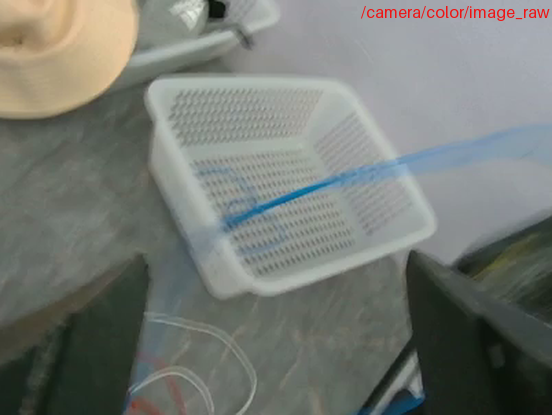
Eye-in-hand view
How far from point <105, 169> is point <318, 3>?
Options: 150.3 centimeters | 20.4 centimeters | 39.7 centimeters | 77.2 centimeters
39.7 centimeters
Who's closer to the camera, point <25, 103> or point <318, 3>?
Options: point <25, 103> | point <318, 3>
point <25, 103>
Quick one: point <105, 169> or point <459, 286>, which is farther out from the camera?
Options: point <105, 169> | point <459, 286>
point <105, 169>
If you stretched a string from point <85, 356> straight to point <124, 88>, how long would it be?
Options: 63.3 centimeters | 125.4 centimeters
63.3 centimeters
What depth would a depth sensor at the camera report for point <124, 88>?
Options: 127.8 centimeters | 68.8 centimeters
68.8 centimeters
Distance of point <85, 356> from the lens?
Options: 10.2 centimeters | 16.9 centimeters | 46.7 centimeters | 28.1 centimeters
10.2 centimeters
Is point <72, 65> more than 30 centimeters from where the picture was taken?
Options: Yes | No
Yes
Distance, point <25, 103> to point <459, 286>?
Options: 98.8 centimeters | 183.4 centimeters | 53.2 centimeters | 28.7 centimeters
53.2 centimeters
